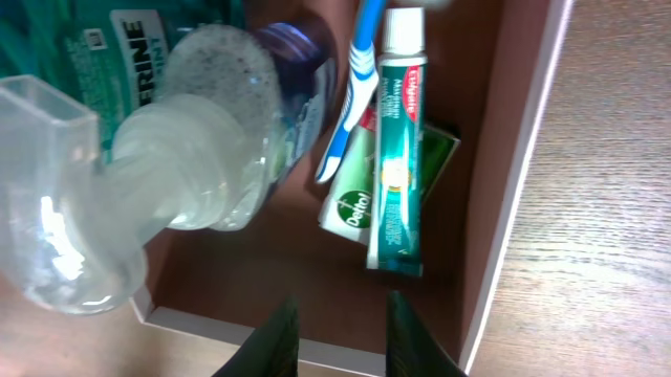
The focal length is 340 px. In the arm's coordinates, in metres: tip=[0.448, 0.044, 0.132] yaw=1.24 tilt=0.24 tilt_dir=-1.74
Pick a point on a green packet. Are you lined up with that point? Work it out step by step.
Green packet: pixel (348, 204)
Spot straight below the gripper: (376, 172)
Error right in the image: about -0.016 m
Error up in the image: about -0.030 m
Image right, in the arm's axes = (cos(yaw), sin(yaw)) = (cos(1.24), sin(1.24)) = (0.325, 0.946)
Image up, in the arm's axes = (-sin(yaw), cos(yaw)) = (-0.946, 0.325)
Move = error right * image right + error up * image up = -0.016 * (0.325, 0.946) + (-0.030) * (-0.946, 0.325) = (0.023, -0.025) m
New position = tip + move = (0.448, 0.044) + (0.023, -0.025) = (0.471, 0.019) m
Length of the move = sqrt(0.023^2 + (-0.025)^2) = 0.034 m
Lined up (within 0.02 m)? 0.034 >= 0.02, so no
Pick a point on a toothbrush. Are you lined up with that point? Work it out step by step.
Toothbrush: pixel (362, 83)
Spot straight below the gripper: (376, 172)
Error right in the image: about -0.010 m
Error up in the image: about 0.044 m
Image right, in the arm's axes = (cos(yaw), sin(yaw)) = (cos(1.24), sin(1.24)) = (0.325, 0.946)
Image up, in the arm's axes = (-sin(yaw), cos(yaw)) = (-0.946, 0.325)
Move = error right * image right + error up * image up = -0.010 * (0.325, 0.946) + 0.044 * (-0.946, 0.325) = (-0.045, 0.005) m
New position = tip + move = (0.448, 0.044) + (-0.045, 0.005) = (0.403, 0.049) m
Length of the move = sqrt((-0.045)^2 + 0.005^2) = 0.045 m
Lined up (within 0.02 m)? 0.045 >= 0.02, so no
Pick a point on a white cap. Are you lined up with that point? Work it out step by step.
White cap: pixel (404, 26)
Spot straight below the gripper: (376, 172)
Error right in the image: about 0.008 m
Error up in the image: about 0.069 m
Image right, in the arm's axes = (cos(yaw), sin(yaw)) = (cos(1.24), sin(1.24)) = (0.325, 0.946)
Image up, in the arm's axes = (-sin(yaw), cos(yaw)) = (-0.946, 0.325)
Move = error right * image right + error up * image up = 0.008 * (0.325, 0.946) + 0.069 * (-0.946, 0.325) = (-0.063, 0.030) m
New position = tip + move = (0.448, 0.044) + (-0.063, 0.030) = (0.385, 0.074) m
Length of the move = sqrt((-0.063)^2 + 0.030^2) = 0.070 m
Lined up (within 0.02 m)? 0.070 >= 0.02, so no
